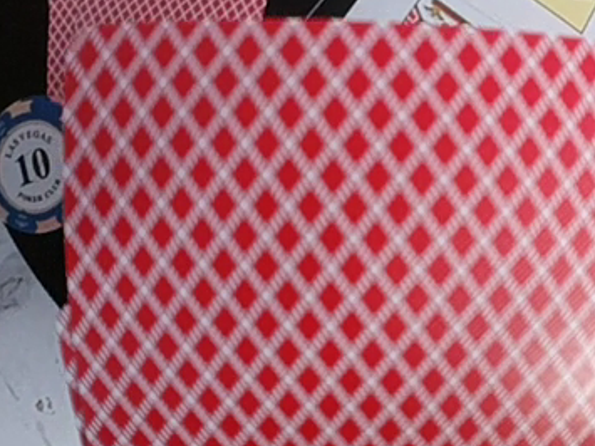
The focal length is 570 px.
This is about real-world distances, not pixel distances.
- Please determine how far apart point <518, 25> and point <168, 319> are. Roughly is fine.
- roughly 17 cm
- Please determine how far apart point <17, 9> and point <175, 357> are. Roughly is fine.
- roughly 17 cm
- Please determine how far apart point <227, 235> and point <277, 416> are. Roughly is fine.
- roughly 2 cm
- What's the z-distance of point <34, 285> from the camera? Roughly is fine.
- roughly 19 cm
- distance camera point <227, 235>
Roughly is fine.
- roughly 5 cm
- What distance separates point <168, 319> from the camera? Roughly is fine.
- roughly 5 cm
